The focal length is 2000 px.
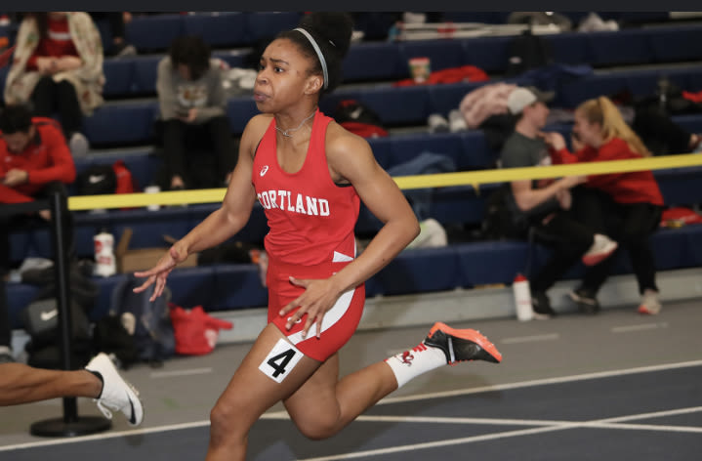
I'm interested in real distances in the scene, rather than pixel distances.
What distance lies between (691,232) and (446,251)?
90.7 inches

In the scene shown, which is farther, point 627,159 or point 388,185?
point 627,159

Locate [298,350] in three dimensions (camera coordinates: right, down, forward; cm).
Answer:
(-19, 43, 727)

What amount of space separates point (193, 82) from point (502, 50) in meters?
5.22

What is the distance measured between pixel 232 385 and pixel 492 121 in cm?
1067

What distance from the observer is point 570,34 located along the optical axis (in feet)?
70.4

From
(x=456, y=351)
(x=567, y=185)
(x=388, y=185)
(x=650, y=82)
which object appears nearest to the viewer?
(x=388, y=185)

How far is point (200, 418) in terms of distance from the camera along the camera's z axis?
1129cm

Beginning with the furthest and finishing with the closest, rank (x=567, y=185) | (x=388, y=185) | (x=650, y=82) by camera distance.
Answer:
(x=650, y=82)
(x=567, y=185)
(x=388, y=185)

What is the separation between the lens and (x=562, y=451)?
9672 mm

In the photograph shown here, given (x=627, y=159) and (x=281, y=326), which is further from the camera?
(x=627, y=159)

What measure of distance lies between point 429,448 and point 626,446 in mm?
972

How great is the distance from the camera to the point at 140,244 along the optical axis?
1561 cm

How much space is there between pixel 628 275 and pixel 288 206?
9.53m

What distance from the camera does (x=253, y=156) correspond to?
25.3ft

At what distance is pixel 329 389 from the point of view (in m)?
7.91

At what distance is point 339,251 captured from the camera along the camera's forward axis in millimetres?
7449

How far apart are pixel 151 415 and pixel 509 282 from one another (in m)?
5.18

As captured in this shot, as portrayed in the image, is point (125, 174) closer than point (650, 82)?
Yes

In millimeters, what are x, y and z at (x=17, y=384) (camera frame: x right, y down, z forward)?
(-1357, 625, 8133)

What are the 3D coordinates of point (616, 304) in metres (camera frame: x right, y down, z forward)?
(2.15, 0.60, 16.23)

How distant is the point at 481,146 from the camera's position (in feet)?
57.8

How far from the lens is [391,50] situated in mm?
20422
